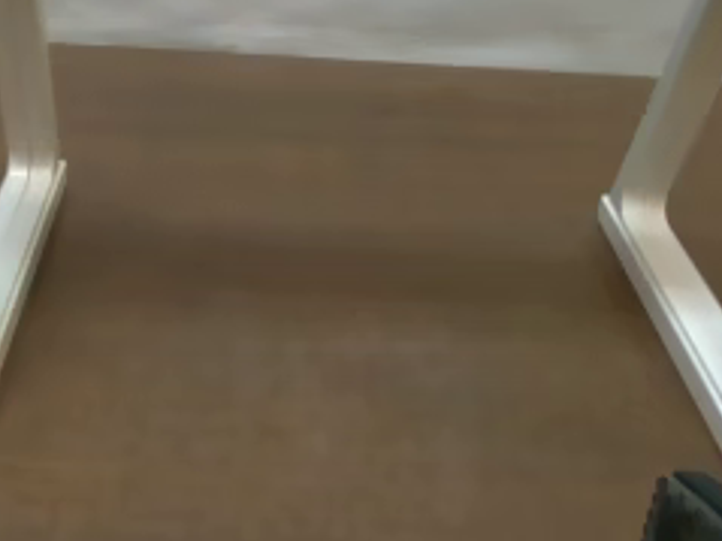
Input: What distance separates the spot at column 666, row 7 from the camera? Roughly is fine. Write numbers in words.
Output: six hundred twenty-four millimetres
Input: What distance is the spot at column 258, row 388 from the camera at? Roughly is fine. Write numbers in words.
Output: three hundred sixty-six millimetres
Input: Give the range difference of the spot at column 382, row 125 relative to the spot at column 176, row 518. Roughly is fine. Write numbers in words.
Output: two hundred thirty-five millimetres
